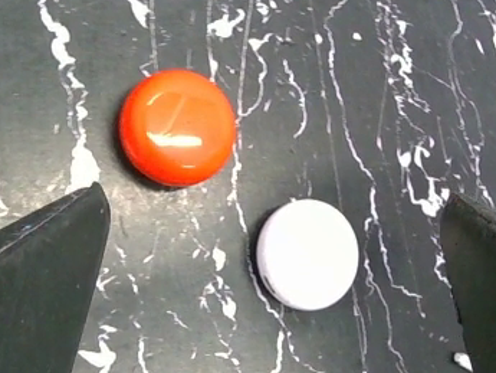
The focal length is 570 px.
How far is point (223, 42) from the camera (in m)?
0.27
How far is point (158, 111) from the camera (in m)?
0.23
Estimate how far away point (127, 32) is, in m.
0.25
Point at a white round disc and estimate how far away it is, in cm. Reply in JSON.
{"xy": [309, 252], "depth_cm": 25.4}
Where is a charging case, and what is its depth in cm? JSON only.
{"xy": [176, 127], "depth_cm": 22.8}
